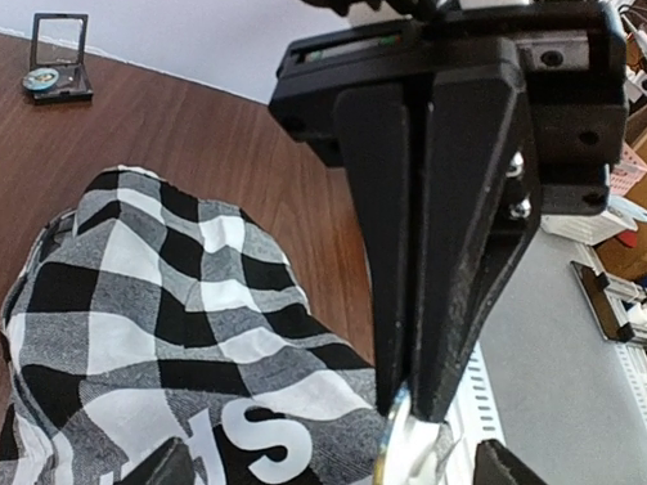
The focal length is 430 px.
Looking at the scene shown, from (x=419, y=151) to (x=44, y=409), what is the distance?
0.212 m

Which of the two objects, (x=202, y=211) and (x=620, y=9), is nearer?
(x=202, y=211)

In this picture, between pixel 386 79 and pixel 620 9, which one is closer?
pixel 386 79

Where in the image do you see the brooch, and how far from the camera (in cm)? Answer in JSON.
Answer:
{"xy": [395, 470], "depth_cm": 8.4}

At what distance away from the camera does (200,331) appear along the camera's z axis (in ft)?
0.918

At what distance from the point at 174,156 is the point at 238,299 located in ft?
0.645

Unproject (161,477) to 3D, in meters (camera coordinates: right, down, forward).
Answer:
(-0.033, 0.048, 0.076)

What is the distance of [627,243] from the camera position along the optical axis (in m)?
2.138

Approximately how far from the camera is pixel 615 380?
520mm

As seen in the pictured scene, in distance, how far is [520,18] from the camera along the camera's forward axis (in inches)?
3.61

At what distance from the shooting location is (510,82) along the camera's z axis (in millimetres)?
84

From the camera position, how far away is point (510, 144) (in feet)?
0.287

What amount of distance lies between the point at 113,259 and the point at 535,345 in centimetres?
47.3

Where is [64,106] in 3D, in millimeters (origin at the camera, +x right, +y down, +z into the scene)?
(-287, -151, 408)

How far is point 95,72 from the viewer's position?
471 millimetres

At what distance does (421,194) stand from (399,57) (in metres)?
0.037

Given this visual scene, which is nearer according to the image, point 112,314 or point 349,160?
point 349,160

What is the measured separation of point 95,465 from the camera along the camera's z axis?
16.7 cm
